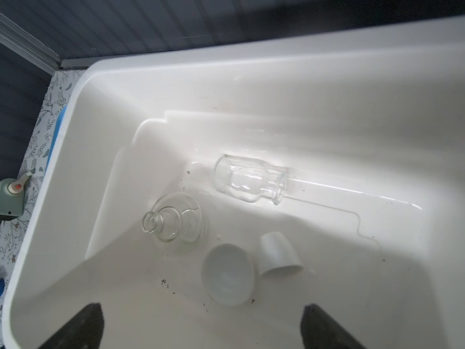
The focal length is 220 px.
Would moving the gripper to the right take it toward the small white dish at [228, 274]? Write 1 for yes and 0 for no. 1
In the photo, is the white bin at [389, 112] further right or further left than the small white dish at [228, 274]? Right
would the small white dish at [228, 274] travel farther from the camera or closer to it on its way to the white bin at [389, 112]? Closer
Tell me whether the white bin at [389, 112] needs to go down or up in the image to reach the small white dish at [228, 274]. Down
